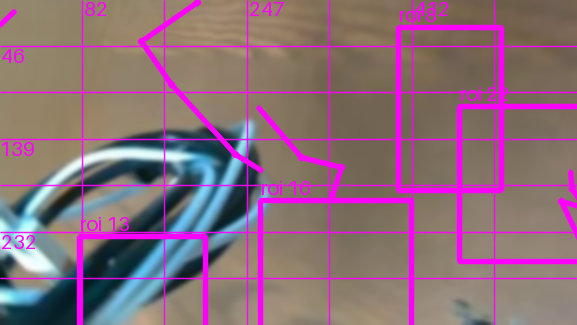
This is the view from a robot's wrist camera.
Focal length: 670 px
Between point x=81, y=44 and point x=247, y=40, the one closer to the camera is point x=247, y=40.
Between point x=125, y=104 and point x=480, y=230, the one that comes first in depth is point x=480, y=230.
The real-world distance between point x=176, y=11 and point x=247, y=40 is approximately 18.2 cm.
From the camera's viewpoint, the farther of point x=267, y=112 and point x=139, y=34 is point x=139, y=34.
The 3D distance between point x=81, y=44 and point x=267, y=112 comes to 50.9 cm.
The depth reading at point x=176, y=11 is 77.7 cm.
